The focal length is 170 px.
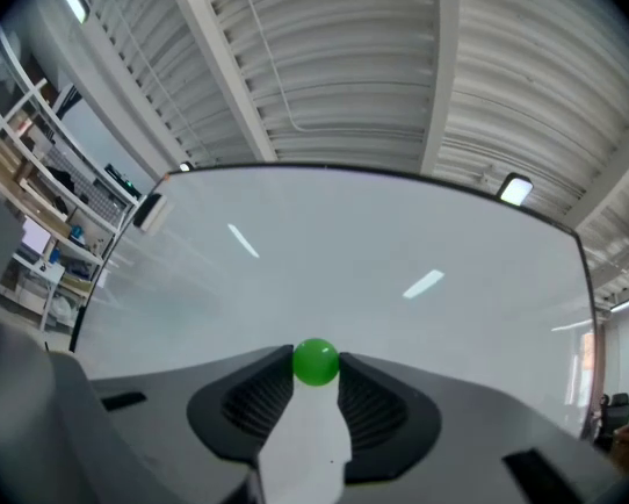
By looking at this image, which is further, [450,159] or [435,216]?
[450,159]

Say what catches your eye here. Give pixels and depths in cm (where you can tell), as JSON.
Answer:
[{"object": "small green ball magnet", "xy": [316, 361]}, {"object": "whiteboard", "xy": [385, 266], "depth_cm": 21.4}]

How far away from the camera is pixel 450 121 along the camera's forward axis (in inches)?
35.75

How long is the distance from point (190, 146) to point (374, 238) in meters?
2.94

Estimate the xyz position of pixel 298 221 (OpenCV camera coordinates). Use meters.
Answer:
(-0.025, -0.049, 0.275)

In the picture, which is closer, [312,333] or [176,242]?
[312,333]

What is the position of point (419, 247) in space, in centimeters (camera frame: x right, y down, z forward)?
(14.2, -0.6, 21.6)

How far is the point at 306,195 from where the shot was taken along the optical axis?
0.30 metres

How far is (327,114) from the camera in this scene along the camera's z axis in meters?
1.24

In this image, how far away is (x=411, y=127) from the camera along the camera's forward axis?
1.09m

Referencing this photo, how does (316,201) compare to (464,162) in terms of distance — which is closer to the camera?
(316,201)

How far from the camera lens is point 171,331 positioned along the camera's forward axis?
0.732 ft

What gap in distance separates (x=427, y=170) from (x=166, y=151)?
3223mm

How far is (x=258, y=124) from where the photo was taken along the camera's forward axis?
1442mm

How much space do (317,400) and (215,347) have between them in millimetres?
149

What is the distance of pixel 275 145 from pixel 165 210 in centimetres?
164.9

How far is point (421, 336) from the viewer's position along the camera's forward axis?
0.17 metres

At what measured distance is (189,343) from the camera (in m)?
0.21
